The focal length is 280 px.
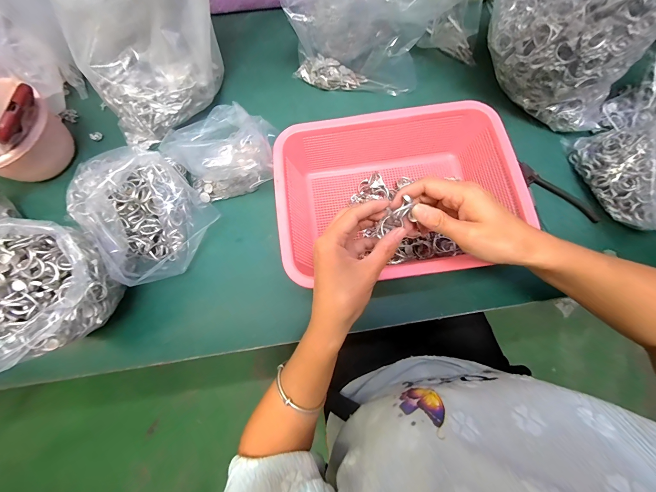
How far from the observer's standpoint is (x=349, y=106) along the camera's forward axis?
1.657 feet

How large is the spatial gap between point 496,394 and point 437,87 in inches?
18.46

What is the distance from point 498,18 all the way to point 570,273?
352mm

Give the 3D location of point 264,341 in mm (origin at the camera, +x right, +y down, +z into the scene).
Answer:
(-123, 183, 541)

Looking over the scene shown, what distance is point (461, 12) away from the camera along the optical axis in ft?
1.57

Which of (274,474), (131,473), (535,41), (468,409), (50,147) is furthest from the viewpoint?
(131,473)

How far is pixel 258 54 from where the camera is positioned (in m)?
0.53

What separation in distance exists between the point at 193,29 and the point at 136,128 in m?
0.17

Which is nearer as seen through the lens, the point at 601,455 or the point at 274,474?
the point at 601,455

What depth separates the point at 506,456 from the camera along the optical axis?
20.1 centimetres

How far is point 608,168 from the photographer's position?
0.39 metres

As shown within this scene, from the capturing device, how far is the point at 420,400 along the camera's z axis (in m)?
0.25

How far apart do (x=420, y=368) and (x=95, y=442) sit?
112.0 cm

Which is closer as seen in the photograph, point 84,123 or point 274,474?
point 274,474

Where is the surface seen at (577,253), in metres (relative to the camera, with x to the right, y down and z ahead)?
(0.217, 0.007, 0.244)

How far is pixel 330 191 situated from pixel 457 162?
0.662 feet

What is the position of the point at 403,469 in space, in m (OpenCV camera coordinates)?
(0.054, 0.162, 0.203)

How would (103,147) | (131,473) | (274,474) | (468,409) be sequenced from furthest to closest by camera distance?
(131,473) > (103,147) > (274,474) > (468,409)

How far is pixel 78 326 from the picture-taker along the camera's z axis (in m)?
0.32

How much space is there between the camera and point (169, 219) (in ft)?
1.33

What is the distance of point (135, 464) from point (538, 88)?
1.41 m

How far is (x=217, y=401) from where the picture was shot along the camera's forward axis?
1020mm

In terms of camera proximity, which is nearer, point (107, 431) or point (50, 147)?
point (50, 147)
